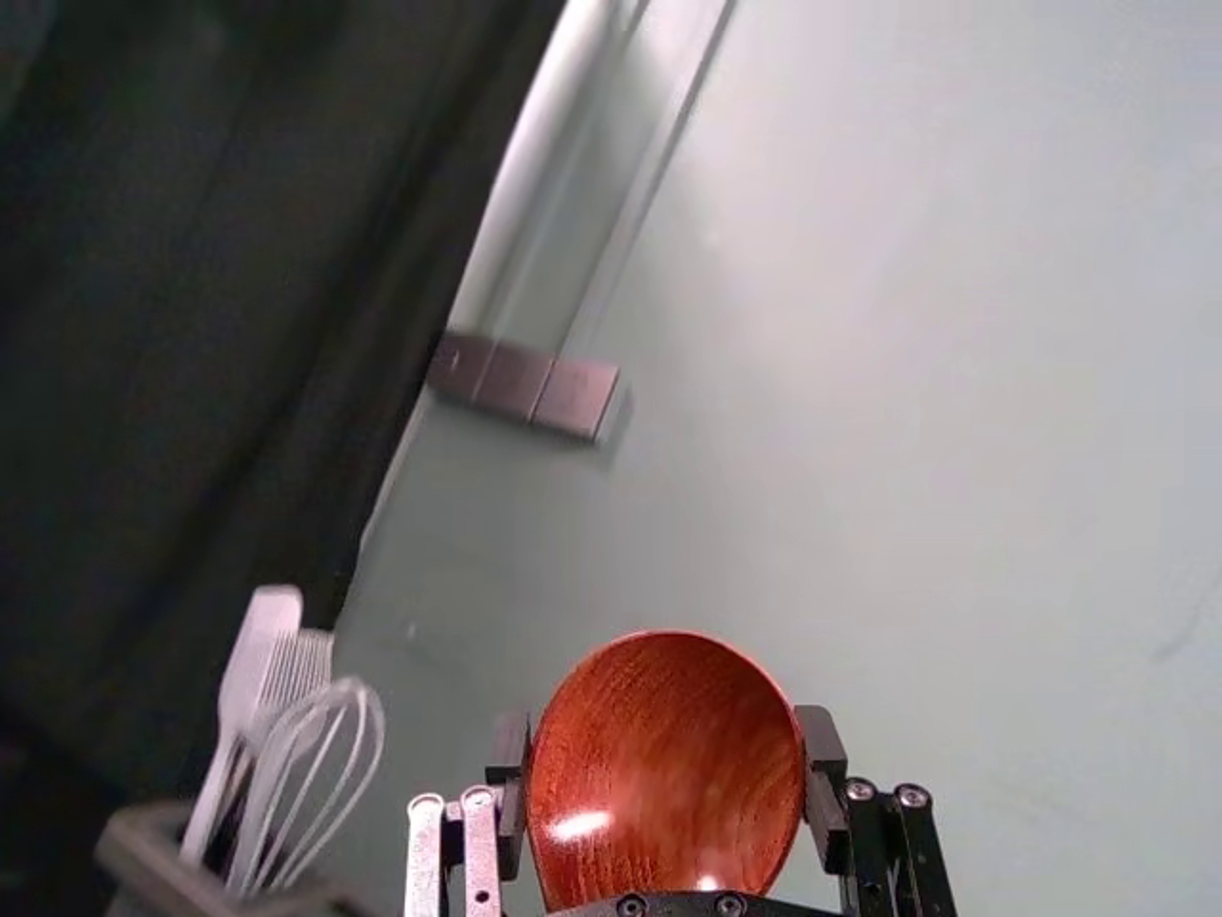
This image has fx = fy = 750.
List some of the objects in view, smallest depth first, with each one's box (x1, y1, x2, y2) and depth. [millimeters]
- gray utensil holder: [95, 800, 382, 917], 284 mm
- white fork: [227, 630, 334, 890], 317 mm
- white fork: [220, 629, 334, 816], 319 mm
- white spatula: [179, 586, 302, 865], 328 mm
- black curtain: [0, 0, 561, 797], 799 mm
- brown rectangular block: [531, 359, 621, 439], 884 mm
- brown rectangular block: [474, 344, 554, 420], 917 mm
- brown rectangular block: [426, 332, 495, 401], 949 mm

